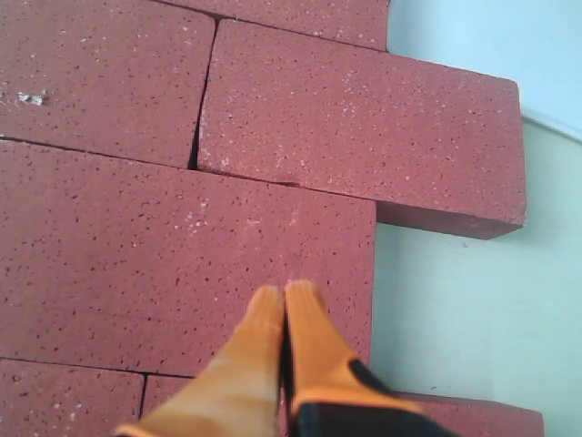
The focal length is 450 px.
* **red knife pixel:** no red knife in this image
* **pixel of the brick:** [183, 264]
